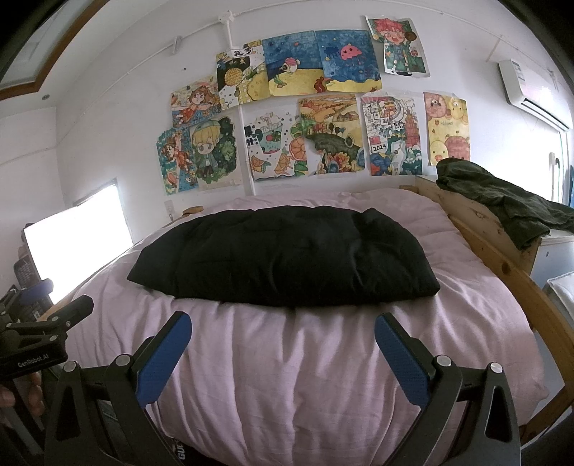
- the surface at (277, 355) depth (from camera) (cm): 23.3
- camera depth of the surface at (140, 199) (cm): 116.7
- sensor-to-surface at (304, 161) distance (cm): 90.9
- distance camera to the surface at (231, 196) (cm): 104.1
